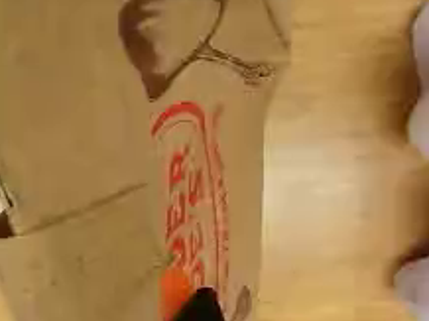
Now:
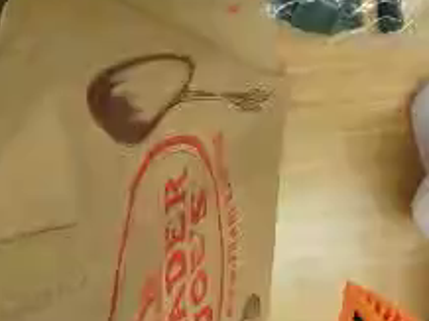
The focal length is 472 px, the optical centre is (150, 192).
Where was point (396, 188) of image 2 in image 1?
[392, 109]
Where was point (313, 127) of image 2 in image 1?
[313, 47]
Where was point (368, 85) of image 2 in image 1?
[370, 3]
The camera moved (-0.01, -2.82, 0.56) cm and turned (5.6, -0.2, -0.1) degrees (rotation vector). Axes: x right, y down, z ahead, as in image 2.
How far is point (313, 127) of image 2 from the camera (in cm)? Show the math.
Match in image 1: (313, 47)
Lens distortion: small
With the camera's turn undone = (313, 47) rotated by (-5.6, 0.2, 0.1) degrees = (311, 96)
Parallax in y = 96 - 127 = -31 px
Pixels from centre = 96 - 192 = -96 px
Depth = (focal length · move down - pixels from centre · move ahead) / parallax = (472 · (-2.82) - (-96) · 0.56) / (-31) = (-1331.04 - (-53.76)) / (-31) = -1277.28 / (-31) = 41.2 cm
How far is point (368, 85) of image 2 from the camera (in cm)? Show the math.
Match in image 1: (370, 3)
Lens distortion: small
With the camera's turn undone = (370, 3) rotated by (-5.6, 0.2, 0.1) degrees = (365, 55)
Parallax in y = 55 - 85 = -30 px
Pixels from centre = 55 - 192 = -137 px
Depth = (focal length · move down - pixels from centre · move ahead) / parallax = (472 · (-2.82) - (-137) · 0.56) / (-30) = (-1331.04 - (-76.72)) / (-30) = -1254.32 / (-30) = 41.8 cm
